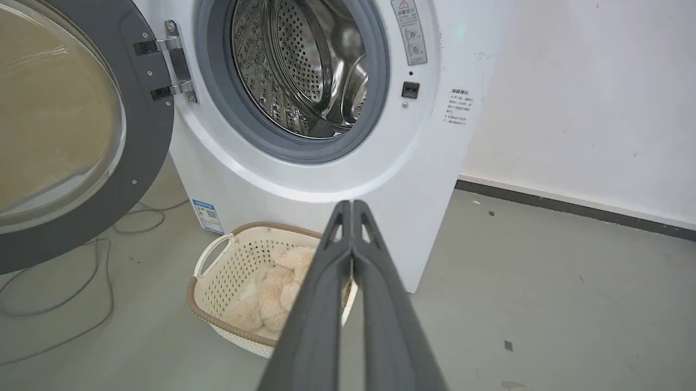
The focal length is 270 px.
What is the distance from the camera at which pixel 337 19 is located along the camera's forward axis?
68.6 centimetres

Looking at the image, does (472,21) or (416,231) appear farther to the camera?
(416,231)

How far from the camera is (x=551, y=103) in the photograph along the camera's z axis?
73.8cm

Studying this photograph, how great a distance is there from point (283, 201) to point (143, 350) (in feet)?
1.36

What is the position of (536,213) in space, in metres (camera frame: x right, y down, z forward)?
(0.671, 0.066, 0.920)

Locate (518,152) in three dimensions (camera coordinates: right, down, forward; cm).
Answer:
(55.5, -13.6, 84.4)

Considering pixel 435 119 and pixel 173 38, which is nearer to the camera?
pixel 435 119

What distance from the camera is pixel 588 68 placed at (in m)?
0.66

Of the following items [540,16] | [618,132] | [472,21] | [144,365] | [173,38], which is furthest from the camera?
[618,132]

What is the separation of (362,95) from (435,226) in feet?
1.55

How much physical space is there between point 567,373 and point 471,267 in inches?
11.44

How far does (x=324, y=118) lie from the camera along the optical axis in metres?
0.86

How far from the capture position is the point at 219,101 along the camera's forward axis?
19.49 inches

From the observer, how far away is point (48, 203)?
35.2 centimetres

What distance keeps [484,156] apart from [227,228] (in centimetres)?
83.1

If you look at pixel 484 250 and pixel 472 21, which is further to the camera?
pixel 484 250

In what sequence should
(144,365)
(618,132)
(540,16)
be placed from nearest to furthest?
(144,365) < (540,16) < (618,132)

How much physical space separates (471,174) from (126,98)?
37.73 inches

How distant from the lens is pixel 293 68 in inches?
31.17

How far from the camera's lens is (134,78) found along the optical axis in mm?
405

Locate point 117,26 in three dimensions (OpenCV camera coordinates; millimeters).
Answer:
(-329, -241, 363)

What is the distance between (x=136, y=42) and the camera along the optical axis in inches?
15.41

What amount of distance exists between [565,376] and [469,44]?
2.157ft
